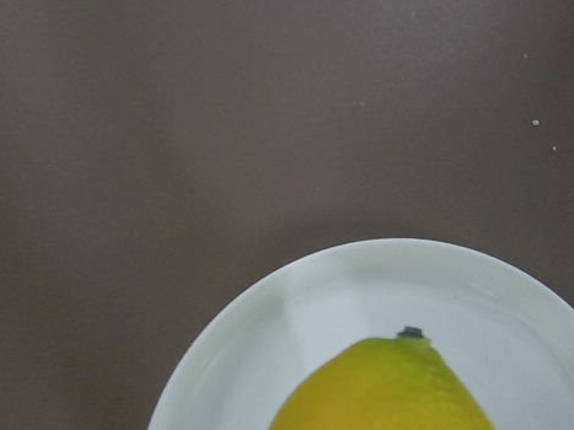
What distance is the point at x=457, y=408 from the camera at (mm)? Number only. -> 182
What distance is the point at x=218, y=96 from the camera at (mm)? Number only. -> 240
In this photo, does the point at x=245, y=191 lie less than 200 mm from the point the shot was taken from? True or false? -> False.
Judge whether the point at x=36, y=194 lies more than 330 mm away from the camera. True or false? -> False.
